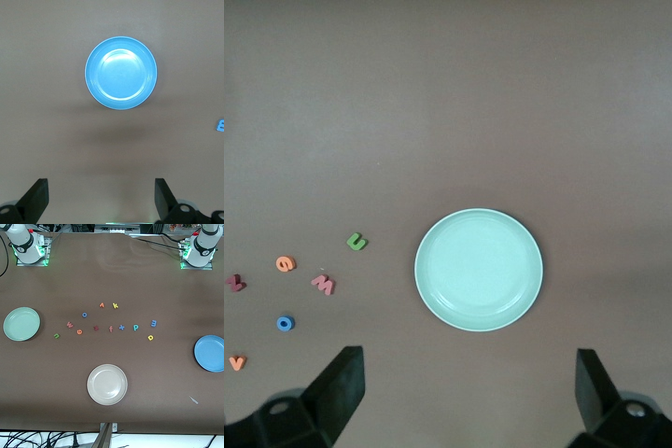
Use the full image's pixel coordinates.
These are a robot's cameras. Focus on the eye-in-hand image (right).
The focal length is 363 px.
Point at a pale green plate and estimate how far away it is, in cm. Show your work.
Position in the image: (478, 270)
Endpoints: (415, 269), (543, 269)
Apparent size = 543 - 415 = 128 px
True size: about 20.0 cm
Distance from the camera = focal length * true size / apparent size = 363 * 20.0 / 128 = 56.7 cm
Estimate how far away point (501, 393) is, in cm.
62.1
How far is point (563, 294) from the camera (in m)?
0.589
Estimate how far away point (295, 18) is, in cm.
52.3
